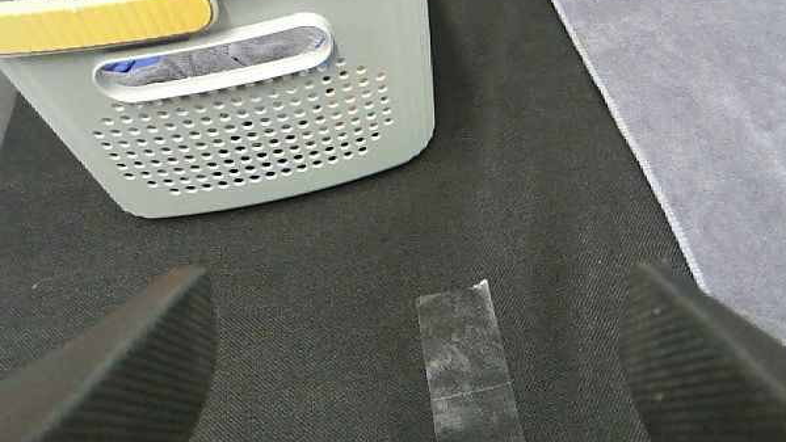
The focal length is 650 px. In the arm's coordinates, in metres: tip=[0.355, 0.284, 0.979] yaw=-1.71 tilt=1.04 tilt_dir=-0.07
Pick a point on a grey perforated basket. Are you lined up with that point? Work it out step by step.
Grey perforated basket: pixel (284, 127)
Going straight down, the gripper lands: below the image
Gap right in the image ≈ -0.099 m
Gap up in the image ≈ 0.204 m
Image right, in the arm's axes = (cos(yaw), sin(yaw)) = (cos(-1.71), sin(-1.71)) = (-0.139, -0.990)
Image up, in the arm's axes = (-sin(yaw), cos(yaw)) = (0.990, -0.139)
Move = gap right × image right + gap up × image up = -0.099 × (-0.139, -0.990) + 0.204 × (0.990, -0.139) = (0.216, 0.070) m
Goal = tip + move = (0.355, 0.284) + (0.216, 0.070) = (0.571, 0.354) m
Length of the move = √(0.216² + 0.070²) = 0.227 m
Lined up (within 0.02 m)? 0.227 ≥ 0.02, so no
